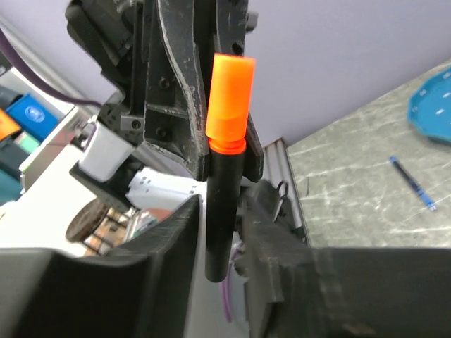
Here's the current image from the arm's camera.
The side offset from the fingertips to the orange marker at (232,79) works out to 0.6 cm right.
The blue pen lies to the gripper's right.
For the fingertips to be even with the blue pen, the arm must advance 15.4 cm.
